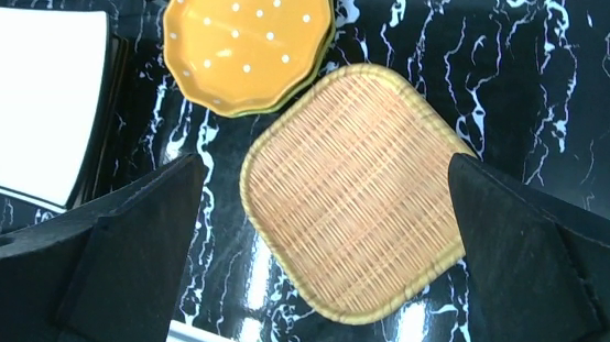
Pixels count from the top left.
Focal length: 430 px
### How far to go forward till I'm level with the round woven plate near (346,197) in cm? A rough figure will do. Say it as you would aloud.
Eleven centimetres

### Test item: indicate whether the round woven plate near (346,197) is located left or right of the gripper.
Right

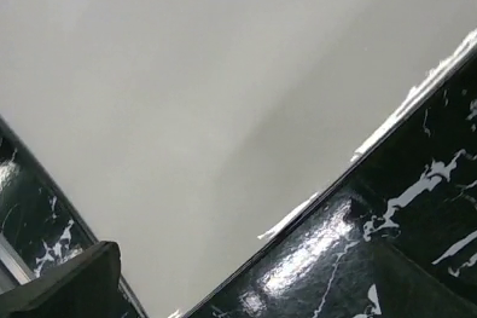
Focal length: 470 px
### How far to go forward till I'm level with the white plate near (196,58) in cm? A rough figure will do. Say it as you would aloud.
Ten centimetres

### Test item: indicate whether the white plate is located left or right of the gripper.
Left

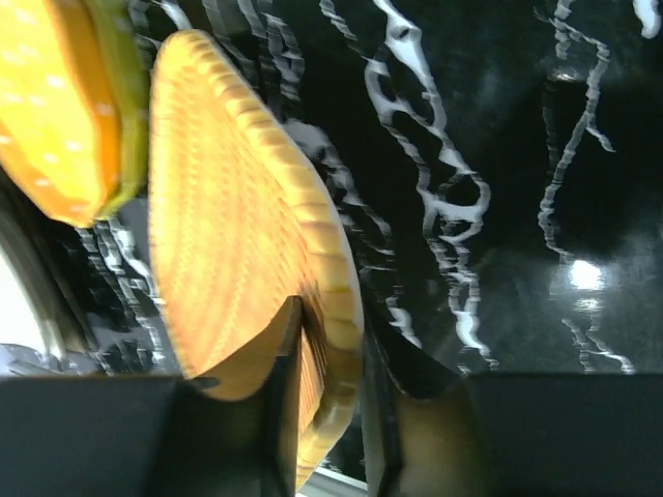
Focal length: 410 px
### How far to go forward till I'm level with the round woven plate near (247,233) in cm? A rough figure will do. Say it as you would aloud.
Five centimetres

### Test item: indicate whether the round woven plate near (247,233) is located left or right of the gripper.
Left

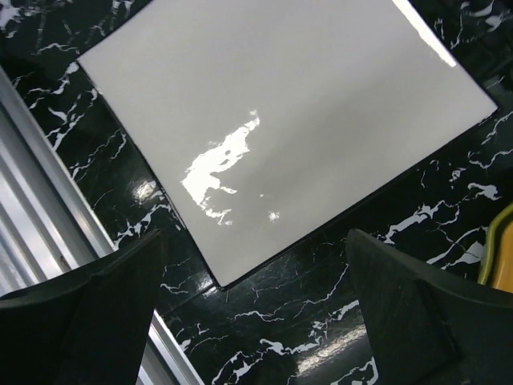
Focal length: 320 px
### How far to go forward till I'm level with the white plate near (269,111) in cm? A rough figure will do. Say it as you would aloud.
Twelve centimetres

